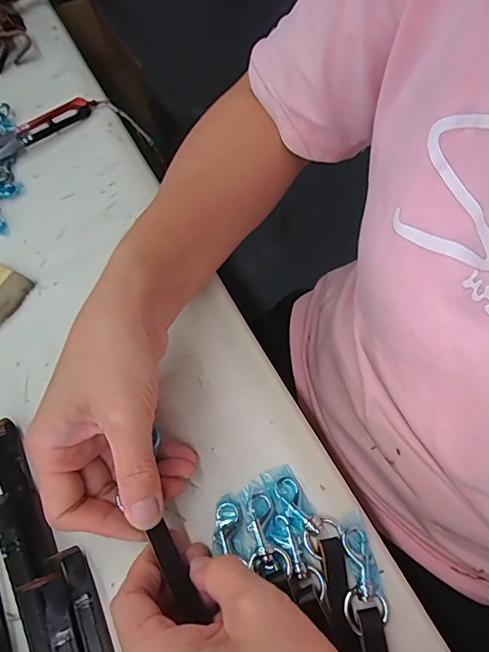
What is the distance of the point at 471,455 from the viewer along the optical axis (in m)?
0.25

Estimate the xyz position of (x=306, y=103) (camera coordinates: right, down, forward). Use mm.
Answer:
(42, -145, 309)

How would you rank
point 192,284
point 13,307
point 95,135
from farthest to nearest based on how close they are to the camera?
point 95,135, point 13,307, point 192,284

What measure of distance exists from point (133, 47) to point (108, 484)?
1272mm

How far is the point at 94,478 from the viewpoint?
24.9 centimetres

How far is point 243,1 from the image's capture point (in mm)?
1509

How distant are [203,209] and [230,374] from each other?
0.11 meters

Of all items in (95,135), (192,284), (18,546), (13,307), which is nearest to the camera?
(18,546)

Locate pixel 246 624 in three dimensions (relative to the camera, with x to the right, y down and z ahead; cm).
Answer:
(0.1, 11.6, 16.6)

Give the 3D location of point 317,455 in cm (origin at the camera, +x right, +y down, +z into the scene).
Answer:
(4.5, 7.9, 26.5)

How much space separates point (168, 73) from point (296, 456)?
135.0cm

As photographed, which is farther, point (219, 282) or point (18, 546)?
point (219, 282)

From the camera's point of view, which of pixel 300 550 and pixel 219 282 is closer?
pixel 300 550

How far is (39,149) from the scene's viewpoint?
422 mm

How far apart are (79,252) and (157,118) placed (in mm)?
1144

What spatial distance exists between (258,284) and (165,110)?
1.10 meters

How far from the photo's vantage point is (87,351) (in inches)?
8.97

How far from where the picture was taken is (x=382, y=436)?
0.32m

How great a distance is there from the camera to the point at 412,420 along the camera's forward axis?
0.960 ft

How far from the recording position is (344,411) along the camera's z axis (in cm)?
36.2

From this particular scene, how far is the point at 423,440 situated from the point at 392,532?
0.395 ft

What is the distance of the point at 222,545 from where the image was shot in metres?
0.24

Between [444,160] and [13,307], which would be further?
[13,307]
